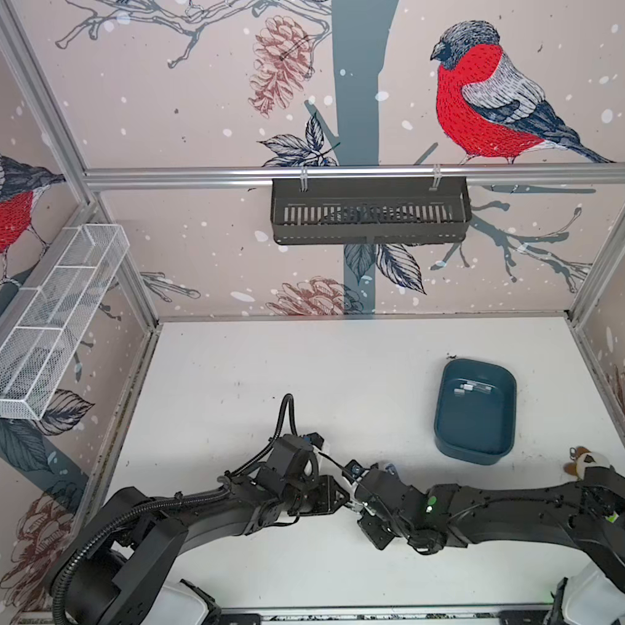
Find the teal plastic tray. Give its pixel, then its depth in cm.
(475, 401), 106.0 cm
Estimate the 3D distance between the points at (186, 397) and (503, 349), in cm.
80.7
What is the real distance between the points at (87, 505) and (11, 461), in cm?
23.3
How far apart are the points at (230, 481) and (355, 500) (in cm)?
19.2
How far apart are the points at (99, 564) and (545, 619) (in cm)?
69.8
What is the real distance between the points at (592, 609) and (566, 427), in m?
0.489
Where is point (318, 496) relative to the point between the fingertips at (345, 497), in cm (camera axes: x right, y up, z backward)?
-4.9, 3.2, 9.1
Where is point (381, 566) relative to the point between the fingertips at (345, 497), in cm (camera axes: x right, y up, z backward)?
6.7, -11.1, 5.3
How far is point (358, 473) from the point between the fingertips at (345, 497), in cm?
14.2
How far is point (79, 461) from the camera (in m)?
0.964
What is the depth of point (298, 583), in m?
0.808
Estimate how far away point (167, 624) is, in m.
0.572
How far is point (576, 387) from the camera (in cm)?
108.2
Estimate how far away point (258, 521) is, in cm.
65.9
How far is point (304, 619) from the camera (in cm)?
77.9
